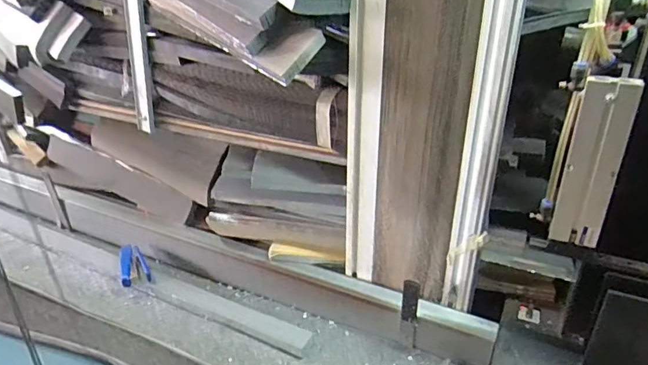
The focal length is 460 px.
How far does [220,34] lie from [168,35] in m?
0.245

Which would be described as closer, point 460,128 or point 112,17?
point 460,128

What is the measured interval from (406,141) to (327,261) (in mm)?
297

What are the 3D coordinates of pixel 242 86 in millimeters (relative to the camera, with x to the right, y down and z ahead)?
(-140, -164, 807)

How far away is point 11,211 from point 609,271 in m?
1.307

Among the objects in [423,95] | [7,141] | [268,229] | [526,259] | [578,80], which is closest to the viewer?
[578,80]

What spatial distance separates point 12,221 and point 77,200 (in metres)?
0.204

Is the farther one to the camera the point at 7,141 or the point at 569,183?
the point at 7,141

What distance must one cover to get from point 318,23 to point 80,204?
772 millimetres

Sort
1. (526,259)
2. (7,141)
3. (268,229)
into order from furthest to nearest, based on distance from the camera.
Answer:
(7,141)
(268,229)
(526,259)

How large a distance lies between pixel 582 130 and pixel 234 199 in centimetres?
57.8

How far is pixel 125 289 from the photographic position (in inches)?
36.30

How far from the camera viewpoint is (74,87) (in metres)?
1.071

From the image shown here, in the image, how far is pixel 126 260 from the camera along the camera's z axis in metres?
0.929

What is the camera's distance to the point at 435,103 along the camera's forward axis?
0.608 meters

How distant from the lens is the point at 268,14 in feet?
2.046

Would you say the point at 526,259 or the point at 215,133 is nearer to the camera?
the point at 526,259

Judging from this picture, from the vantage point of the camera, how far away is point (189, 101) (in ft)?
2.939

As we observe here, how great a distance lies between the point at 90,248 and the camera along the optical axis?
104.3cm

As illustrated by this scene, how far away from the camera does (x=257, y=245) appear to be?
895mm

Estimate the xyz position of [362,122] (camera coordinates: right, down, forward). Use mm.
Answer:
(57, -88, 684)

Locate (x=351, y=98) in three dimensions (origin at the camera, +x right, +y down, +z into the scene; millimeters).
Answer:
(40, -121, 677)

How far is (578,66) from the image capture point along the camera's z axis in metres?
0.508
